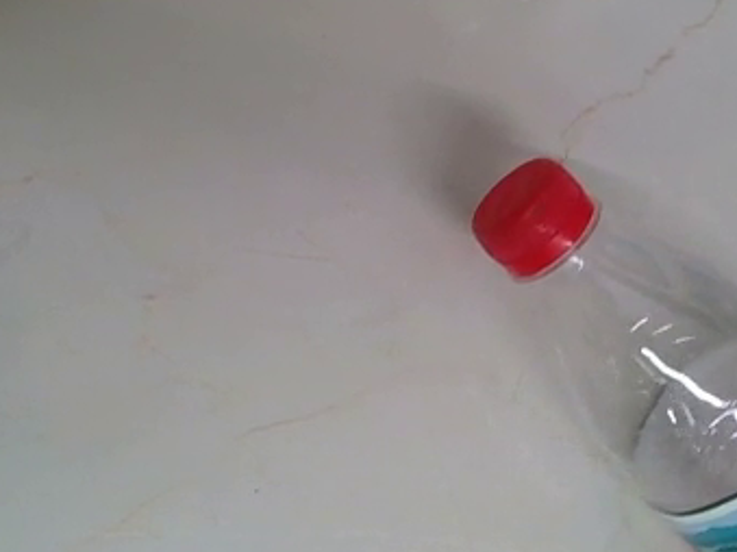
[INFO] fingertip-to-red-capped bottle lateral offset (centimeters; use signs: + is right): +10.2
